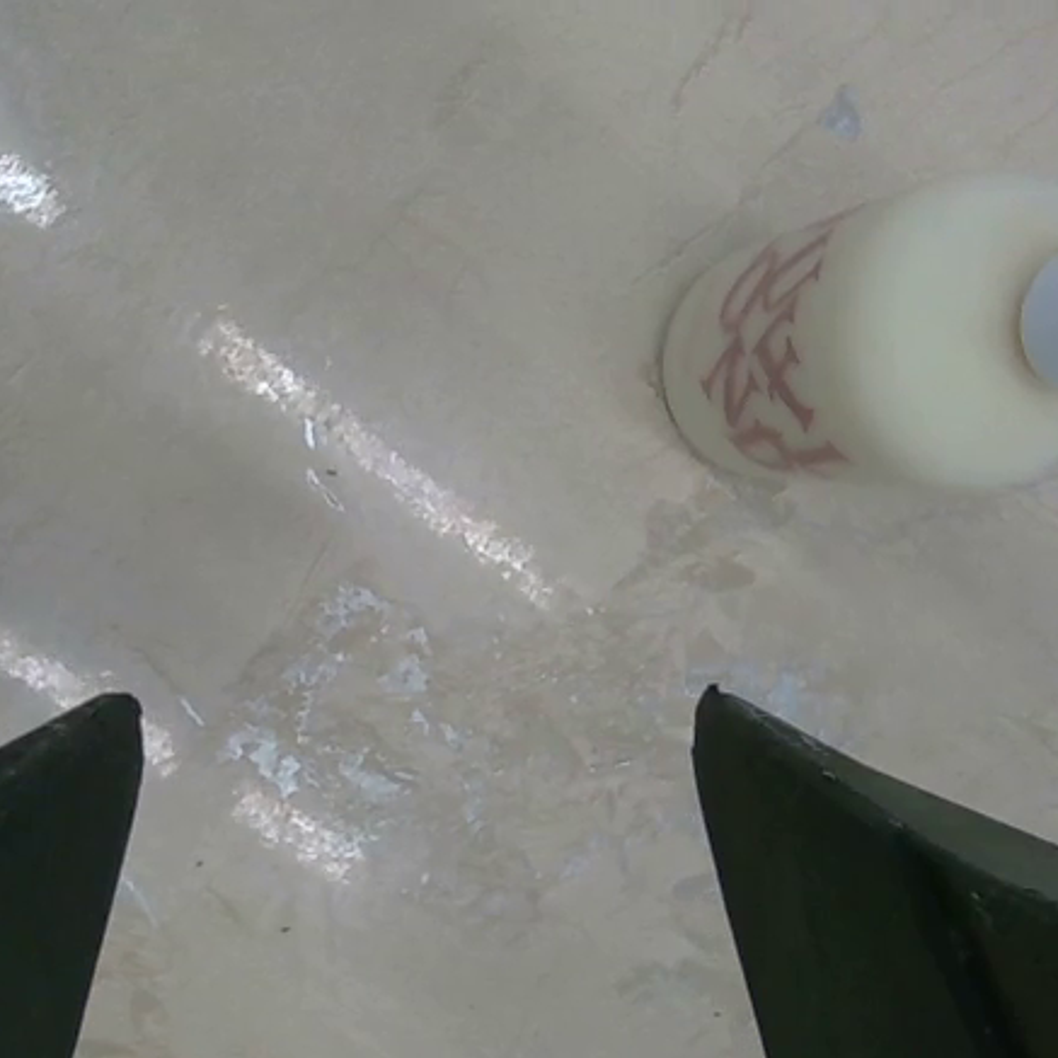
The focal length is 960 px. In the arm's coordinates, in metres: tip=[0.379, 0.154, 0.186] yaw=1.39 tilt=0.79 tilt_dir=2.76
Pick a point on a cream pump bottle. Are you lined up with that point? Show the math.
Cream pump bottle: at (940, 337)
Spot straight below the gripper: (314, 595)
Error right in the picture ≈ 0.130 m
Error up in the picture ≈ 0.069 m
Picture right, in the arm's axes = (cos(yaw), sin(yaw)) = (cos(1.39), sin(1.39)) = (0.180, 0.984)
Picture up, in the arm's axes = (-sin(yaw), cos(yaw)) = (-0.984, 0.180)
Move = error right · picture right + error up · picture up = 0.130 · (0.180, 0.984) + 0.069 · (-0.984, 0.180) = (-0.044, 0.140) m
Target = tip + move = (0.379, 0.154) + (-0.044, 0.140) = (0.335, 0.294) m
Distance to move = √((-0.044)² + 0.140²) = 0.147 m
Lined up (within 0.02 m)? 0.147 ≥ 0.02, so no
